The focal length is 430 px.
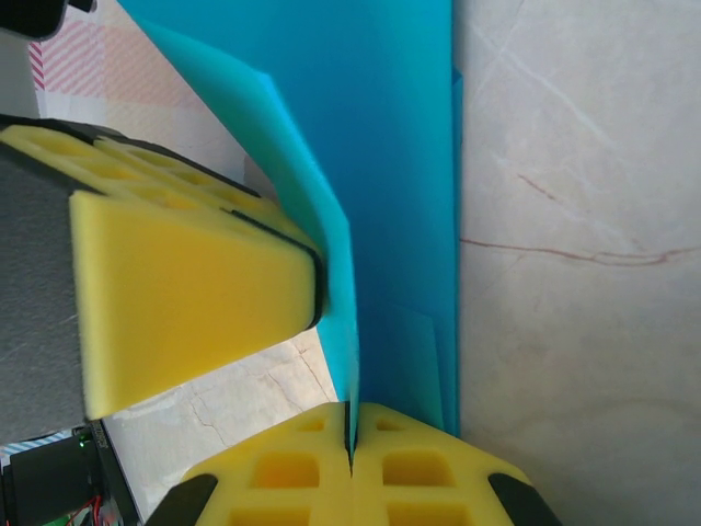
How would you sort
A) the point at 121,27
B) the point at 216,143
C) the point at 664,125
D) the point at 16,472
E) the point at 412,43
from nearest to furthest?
the point at 664,125
the point at 412,43
the point at 216,143
the point at 121,27
the point at 16,472

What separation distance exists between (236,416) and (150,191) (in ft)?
0.352

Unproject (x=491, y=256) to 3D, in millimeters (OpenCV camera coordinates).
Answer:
(24, -1, 70)

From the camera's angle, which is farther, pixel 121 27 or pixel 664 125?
pixel 121 27

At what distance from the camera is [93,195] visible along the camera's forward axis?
0.060 meters

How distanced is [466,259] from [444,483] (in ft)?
0.121

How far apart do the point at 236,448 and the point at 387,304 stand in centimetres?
3.7

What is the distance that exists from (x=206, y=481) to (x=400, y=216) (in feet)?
0.176

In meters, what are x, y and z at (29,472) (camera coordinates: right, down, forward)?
(-0.252, 0.166, 0.340)

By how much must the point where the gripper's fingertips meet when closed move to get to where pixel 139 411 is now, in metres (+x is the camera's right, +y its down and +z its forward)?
(-0.133, 0.059, 0.180)

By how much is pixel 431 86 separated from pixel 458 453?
0.199ft

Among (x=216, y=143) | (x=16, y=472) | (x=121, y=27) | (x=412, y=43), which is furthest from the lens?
(x=16, y=472)

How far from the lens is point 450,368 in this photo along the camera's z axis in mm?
77

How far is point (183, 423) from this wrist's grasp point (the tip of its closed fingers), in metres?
0.144

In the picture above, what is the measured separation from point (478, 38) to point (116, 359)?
75 millimetres

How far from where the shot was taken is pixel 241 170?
134mm

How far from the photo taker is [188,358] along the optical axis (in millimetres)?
69

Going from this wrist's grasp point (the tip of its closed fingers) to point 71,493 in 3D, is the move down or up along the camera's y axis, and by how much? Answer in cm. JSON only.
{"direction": "down", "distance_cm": 15.2}

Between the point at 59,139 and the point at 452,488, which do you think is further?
the point at 59,139

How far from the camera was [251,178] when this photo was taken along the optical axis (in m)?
0.129

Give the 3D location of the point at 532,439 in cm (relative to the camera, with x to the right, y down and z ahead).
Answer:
(3.0, 2.8, 6.8)

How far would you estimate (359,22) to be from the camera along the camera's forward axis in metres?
0.081

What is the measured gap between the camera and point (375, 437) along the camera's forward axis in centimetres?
7.4

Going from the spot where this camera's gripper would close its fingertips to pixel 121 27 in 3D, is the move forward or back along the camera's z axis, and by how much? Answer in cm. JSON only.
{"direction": "forward", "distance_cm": 13.0}

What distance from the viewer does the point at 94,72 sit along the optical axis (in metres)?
0.280

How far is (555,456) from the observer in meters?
0.065
